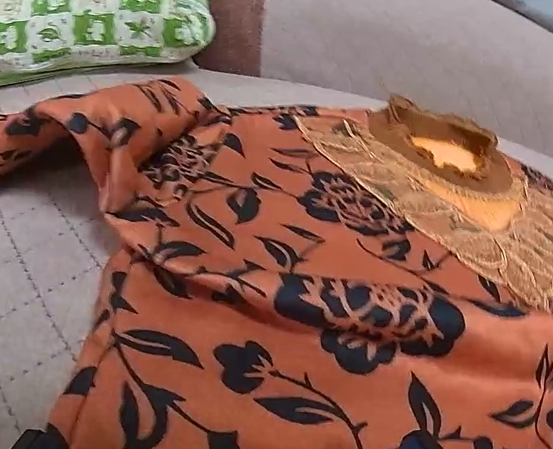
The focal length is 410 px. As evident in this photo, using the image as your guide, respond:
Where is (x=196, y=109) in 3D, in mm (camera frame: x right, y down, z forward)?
(-55, -85, 283)

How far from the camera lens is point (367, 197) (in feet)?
0.88

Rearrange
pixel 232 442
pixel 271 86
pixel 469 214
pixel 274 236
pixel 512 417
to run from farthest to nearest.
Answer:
pixel 271 86
pixel 469 214
pixel 274 236
pixel 512 417
pixel 232 442

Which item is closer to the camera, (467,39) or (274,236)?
(274,236)

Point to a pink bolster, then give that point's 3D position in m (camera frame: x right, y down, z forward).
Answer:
[411, 41], at (0.195, -0.268, 0.516)

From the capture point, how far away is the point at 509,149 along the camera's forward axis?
524 mm

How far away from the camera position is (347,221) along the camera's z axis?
24.2cm

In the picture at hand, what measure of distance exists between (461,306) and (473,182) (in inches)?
7.86

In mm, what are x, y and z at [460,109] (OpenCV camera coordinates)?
(275, -184, 551)

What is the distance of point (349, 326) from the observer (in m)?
0.16

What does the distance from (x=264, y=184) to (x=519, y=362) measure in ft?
0.58

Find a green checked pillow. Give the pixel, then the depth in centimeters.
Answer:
(28, 21), 34.0 centimeters

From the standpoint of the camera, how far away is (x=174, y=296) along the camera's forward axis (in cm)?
16.6

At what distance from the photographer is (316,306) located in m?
0.16

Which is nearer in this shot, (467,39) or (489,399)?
(489,399)

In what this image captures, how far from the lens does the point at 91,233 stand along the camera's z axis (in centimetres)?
20.3

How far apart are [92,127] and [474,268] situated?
0.750 ft

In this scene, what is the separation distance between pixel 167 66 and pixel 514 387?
48.9cm

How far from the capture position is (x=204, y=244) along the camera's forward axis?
19.1cm
